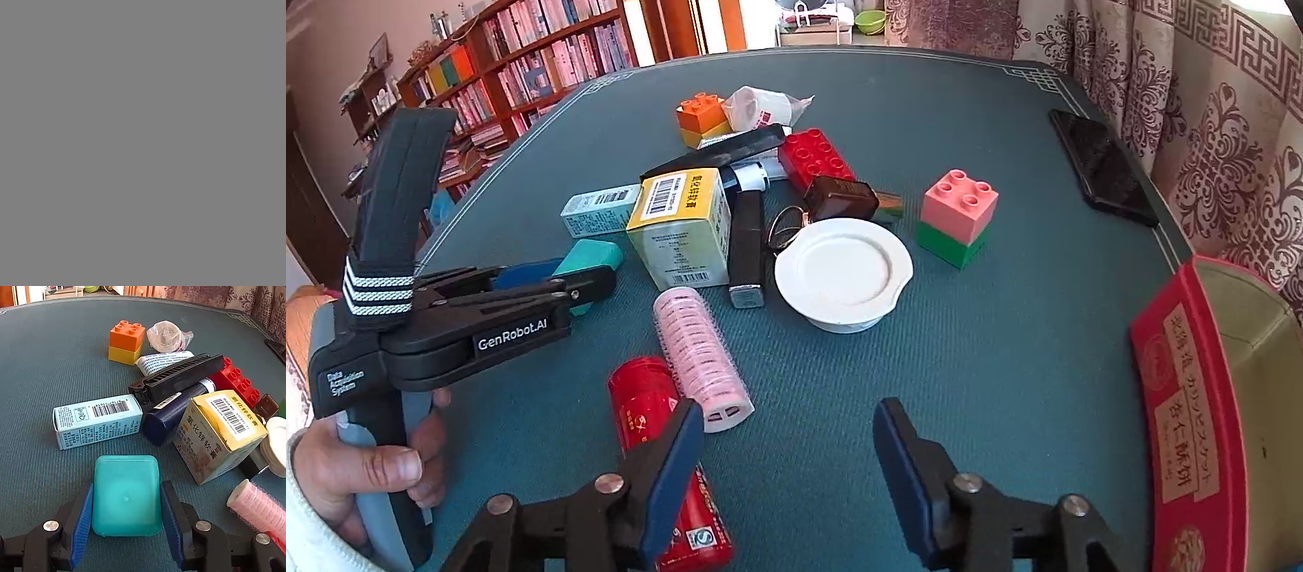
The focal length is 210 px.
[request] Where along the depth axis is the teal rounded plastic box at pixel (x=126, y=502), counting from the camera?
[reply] 10.9 centimeters
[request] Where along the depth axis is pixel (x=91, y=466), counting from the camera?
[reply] 14.6 centimeters
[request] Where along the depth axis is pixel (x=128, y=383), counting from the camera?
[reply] 21.0 centimeters
